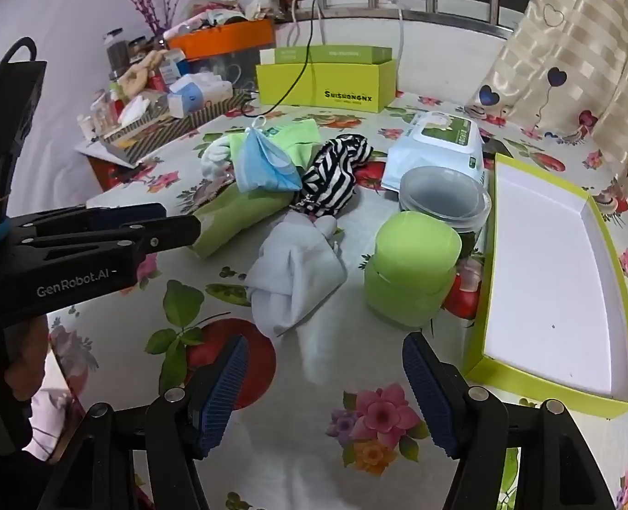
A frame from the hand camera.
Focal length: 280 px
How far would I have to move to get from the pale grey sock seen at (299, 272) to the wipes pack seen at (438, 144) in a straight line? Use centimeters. 18.3 cm
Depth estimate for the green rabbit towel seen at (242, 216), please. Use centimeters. 23.1 cm
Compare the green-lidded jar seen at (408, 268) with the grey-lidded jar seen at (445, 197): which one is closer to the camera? the green-lidded jar
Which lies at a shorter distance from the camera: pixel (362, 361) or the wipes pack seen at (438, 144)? pixel (362, 361)
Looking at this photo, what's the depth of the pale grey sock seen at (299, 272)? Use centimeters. 16.7 cm
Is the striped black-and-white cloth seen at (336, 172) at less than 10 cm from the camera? no
